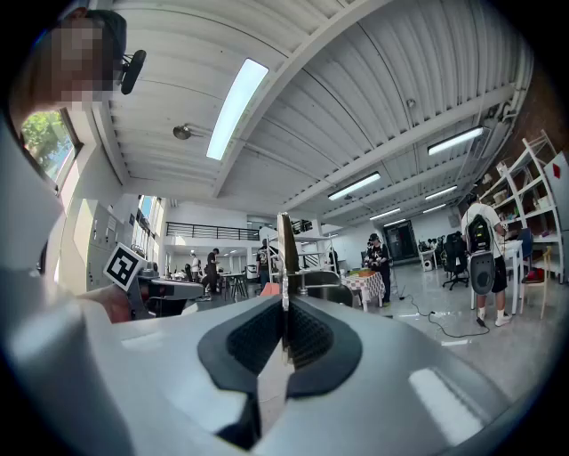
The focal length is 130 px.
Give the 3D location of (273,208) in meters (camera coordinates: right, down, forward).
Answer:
(-0.306, -0.508, 3.581)

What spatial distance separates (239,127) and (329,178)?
1962mm

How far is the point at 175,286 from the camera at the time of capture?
7.69 inches

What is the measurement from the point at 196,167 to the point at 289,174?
5.654 feet

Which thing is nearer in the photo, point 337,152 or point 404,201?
point 337,152

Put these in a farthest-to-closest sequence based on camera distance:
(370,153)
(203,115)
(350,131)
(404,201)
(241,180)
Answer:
1. (404,201)
2. (241,180)
3. (370,153)
4. (350,131)
5. (203,115)

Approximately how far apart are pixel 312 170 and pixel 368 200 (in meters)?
2.362

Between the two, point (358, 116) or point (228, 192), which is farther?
point (228, 192)

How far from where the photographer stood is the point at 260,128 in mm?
1515

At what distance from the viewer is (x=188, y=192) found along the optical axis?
89.71 inches

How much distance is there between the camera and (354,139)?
173.8cm

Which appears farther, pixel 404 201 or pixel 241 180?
pixel 404 201

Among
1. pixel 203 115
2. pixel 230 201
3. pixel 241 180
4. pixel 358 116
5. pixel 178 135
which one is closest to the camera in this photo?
pixel 178 135

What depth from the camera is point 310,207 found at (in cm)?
426.5

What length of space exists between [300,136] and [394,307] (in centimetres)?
346.9

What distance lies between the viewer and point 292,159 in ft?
7.066

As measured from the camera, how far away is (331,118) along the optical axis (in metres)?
1.423

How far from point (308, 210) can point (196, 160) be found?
11.446 feet

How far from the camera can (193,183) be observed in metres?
2.344

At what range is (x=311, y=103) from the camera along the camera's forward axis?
121.8cm

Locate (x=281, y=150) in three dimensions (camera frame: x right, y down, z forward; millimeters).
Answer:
(-52, -1208, 1940)

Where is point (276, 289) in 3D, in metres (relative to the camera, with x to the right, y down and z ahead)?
(-0.171, 1.220, 2.519)

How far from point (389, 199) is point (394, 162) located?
7.665 feet
